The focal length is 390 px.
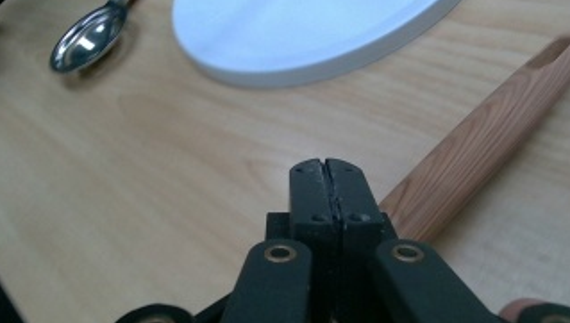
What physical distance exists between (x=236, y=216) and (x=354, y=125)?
0.069 meters

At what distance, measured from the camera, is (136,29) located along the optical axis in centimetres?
30.8

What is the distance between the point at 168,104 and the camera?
243mm

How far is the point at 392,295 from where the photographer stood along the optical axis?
0.208 feet

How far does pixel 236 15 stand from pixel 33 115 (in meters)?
0.182

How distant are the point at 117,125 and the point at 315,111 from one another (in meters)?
0.136

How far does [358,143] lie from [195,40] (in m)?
0.134

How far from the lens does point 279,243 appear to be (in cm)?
7.5

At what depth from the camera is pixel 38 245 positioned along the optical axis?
0.736ft

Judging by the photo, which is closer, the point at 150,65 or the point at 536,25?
the point at 536,25

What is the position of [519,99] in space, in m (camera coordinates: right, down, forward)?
(0.084, -0.023, 0.137)

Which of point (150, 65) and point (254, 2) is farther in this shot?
point (150, 65)

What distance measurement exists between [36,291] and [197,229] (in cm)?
9.9

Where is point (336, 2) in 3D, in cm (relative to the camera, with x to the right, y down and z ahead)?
(2.9, -8.7, 21.5)

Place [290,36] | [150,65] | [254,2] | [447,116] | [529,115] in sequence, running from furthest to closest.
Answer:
[150,65]
[254,2]
[290,36]
[447,116]
[529,115]

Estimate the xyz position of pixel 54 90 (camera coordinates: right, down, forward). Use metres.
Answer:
(-0.180, -0.056, 0.311)

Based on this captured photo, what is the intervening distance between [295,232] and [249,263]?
0.015 metres

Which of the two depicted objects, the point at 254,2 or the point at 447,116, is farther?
the point at 254,2

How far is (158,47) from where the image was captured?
283 mm

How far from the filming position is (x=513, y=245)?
0.127 metres

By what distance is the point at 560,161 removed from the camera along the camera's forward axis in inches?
5.32

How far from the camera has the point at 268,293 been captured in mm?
61

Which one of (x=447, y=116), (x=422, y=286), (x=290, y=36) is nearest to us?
(x=422, y=286)
